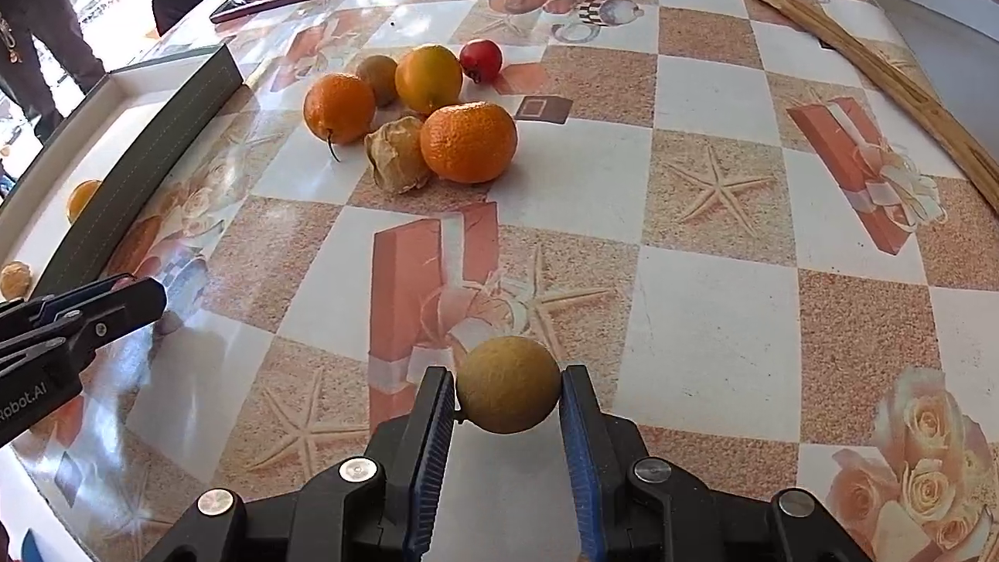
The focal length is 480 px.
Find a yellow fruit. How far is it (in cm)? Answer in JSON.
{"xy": [507, 384], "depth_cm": 10.7}
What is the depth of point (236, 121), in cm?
26.3
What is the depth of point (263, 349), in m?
0.165
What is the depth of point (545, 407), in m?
0.110
